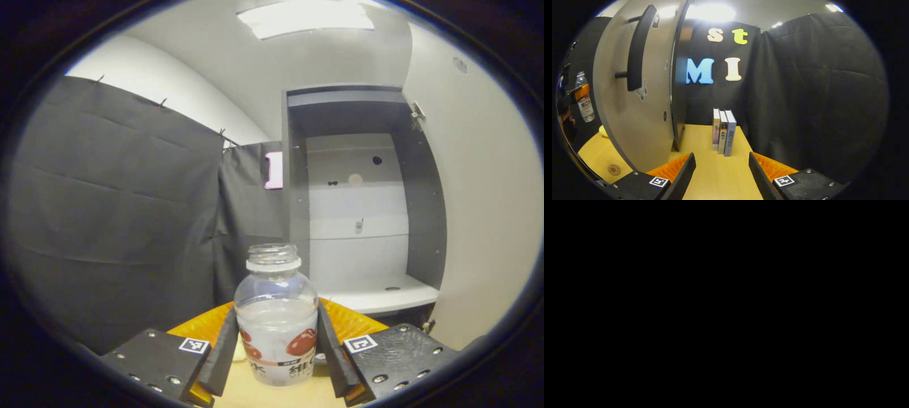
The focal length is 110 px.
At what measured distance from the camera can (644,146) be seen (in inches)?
6.20

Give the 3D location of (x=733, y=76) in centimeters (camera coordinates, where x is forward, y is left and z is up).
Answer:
(105.8, -2.9, 25.6)

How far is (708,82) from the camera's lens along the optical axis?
998 mm

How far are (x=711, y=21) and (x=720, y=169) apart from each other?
1561 mm

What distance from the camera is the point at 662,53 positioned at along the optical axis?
0.831 ft

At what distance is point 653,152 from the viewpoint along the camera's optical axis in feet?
0.646

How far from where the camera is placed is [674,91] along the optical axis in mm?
402

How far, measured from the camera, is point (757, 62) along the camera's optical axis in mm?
1065

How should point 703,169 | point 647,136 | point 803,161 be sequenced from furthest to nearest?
point 803,161 → point 703,169 → point 647,136

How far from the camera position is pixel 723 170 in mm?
422

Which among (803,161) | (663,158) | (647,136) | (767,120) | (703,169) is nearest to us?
(647,136)

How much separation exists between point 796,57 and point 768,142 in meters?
0.831

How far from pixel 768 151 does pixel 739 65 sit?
0.964 metres

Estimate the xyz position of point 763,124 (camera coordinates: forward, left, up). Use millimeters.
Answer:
(938, -300, -249)

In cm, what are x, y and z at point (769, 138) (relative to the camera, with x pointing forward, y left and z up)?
(87.8, -34.5, -36.8)

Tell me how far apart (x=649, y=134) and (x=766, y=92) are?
0.933 m

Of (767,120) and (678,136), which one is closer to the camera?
(678,136)

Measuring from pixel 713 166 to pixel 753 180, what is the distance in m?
0.206

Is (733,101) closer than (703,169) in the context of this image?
No

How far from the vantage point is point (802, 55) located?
2.138 ft

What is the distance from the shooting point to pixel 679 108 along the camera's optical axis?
504 millimetres

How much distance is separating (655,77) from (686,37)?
1.282ft

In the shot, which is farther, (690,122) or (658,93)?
(690,122)
